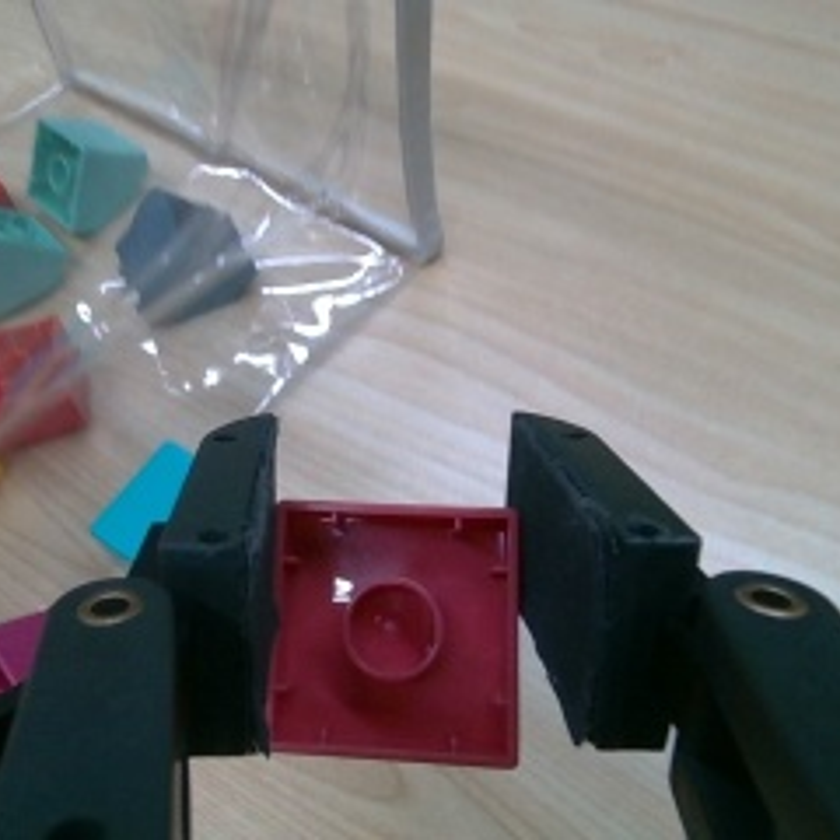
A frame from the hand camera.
Operator: How wide should I open the fingers to get around the teal block @ (89,166)?
Robot: 4.4 centimetres
